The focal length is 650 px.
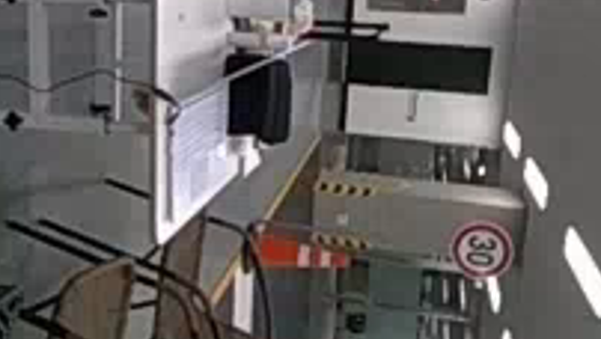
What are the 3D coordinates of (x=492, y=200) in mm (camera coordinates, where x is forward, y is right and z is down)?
(8274, 2381, 367)

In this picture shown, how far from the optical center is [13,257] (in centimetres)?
204.1

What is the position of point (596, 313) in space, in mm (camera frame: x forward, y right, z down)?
(5219, 2269, 1095)

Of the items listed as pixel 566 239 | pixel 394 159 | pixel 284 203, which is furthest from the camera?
pixel 394 159

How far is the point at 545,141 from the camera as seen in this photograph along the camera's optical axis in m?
7.38

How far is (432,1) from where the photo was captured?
9735 mm

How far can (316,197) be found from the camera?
337.27 inches

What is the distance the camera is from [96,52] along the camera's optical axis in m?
2.28

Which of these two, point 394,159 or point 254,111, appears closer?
point 254,111

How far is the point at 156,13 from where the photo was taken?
1.13 metres

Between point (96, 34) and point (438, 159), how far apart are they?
354.04 inches

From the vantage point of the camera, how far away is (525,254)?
802.8 centimetres

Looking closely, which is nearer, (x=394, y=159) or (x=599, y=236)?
(x=599, y=236)

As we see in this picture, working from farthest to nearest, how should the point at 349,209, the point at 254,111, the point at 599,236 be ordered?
the point at 349,209 > the point at 599,236 > the point at 254,111

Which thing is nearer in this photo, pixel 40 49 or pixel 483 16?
pixel 40 49

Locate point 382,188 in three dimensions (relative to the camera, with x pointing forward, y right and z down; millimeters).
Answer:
(8505, 1045, 228)

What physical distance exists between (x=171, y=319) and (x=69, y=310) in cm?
70.7

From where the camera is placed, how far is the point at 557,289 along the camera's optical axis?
648.5 centimetres

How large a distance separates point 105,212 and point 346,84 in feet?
26.48

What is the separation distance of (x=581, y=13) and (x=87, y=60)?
17.891ft

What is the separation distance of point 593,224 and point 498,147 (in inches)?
195.42

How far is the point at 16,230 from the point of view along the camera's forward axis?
1.97m

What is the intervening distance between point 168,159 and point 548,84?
7012 mm
